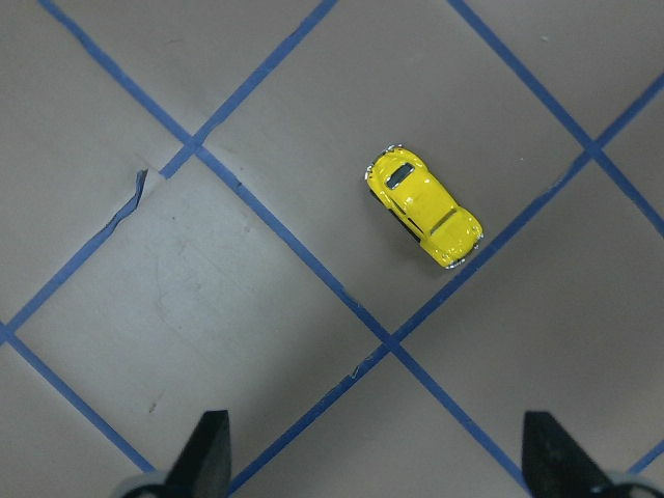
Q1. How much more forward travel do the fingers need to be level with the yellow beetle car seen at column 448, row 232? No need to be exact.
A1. 23 cm more.

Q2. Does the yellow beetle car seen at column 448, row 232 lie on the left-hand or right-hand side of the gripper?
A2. Right, that's it.

